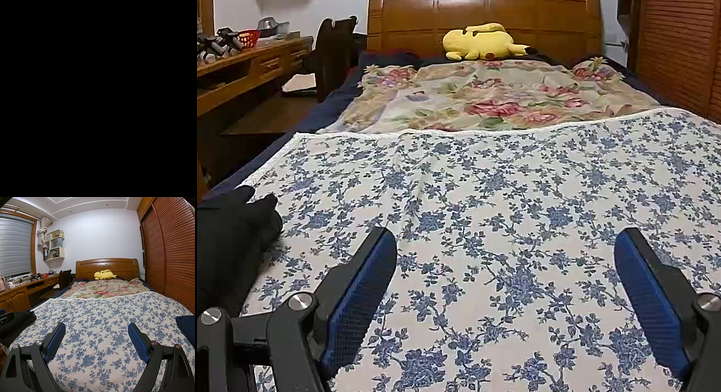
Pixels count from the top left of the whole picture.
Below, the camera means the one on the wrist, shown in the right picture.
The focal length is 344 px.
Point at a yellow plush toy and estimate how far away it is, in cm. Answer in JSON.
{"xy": [483, 43], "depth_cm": 176.9}
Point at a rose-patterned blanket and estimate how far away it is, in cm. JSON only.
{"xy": [491, 101], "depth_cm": 127.5}
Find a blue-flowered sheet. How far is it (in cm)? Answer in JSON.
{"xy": [513, 195], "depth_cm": 63.7}
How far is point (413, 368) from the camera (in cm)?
28.2
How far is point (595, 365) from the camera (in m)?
0.30
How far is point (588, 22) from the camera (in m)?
2.01
